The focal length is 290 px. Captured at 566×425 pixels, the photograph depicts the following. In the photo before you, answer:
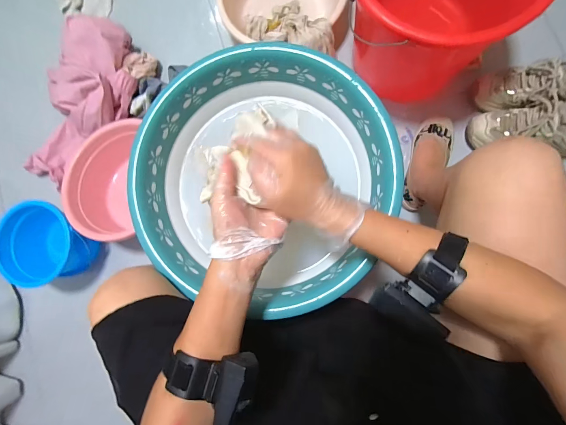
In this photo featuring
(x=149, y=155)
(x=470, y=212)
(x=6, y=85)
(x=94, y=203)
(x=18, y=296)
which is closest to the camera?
(x=470, y=212)

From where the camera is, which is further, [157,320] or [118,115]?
[118,115]

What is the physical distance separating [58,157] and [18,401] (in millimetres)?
694

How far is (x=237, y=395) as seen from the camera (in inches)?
10.05

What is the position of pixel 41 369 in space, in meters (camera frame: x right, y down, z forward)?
(-0.721, 0.466, 0.846)

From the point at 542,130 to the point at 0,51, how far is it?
61.58 inches

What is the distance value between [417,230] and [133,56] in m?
0.873

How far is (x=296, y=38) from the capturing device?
2.262 ft

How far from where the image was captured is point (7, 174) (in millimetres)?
887

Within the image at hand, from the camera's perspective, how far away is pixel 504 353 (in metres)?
0.300

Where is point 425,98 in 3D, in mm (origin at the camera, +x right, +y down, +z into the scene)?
(345, -278, 716)

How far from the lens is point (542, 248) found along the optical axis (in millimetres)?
278

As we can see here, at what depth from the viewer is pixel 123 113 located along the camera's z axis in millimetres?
767

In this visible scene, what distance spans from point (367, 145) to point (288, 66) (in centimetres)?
16.0

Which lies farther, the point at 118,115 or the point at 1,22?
the point at 1,22

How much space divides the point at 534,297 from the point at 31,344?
45.64 inches

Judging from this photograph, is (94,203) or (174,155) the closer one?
(174,155)

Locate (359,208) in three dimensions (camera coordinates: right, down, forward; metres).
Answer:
(0.078, -0.005, 0.300)

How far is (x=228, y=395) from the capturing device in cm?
25.9

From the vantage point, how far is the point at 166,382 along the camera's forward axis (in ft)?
0.925

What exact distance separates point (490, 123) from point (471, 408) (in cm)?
62.2

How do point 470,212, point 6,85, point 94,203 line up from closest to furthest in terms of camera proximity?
point 470,212 < point 94,203 < point 6,85

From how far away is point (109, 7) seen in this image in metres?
0.871
